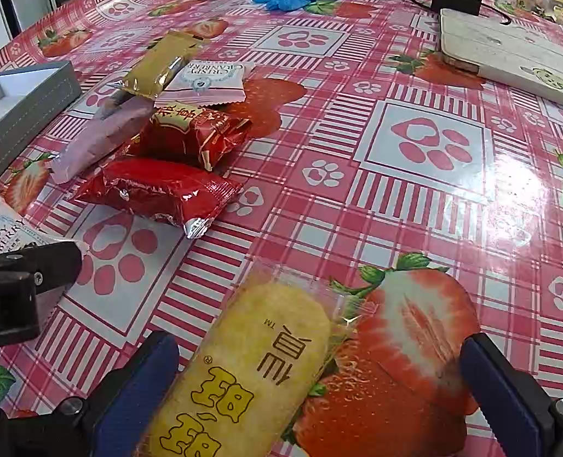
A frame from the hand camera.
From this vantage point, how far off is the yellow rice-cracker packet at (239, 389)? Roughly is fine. It's about 9cm away.
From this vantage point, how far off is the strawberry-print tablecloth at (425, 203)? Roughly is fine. It's about 15cm away.
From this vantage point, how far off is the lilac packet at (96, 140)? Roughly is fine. It's about 18cm away.
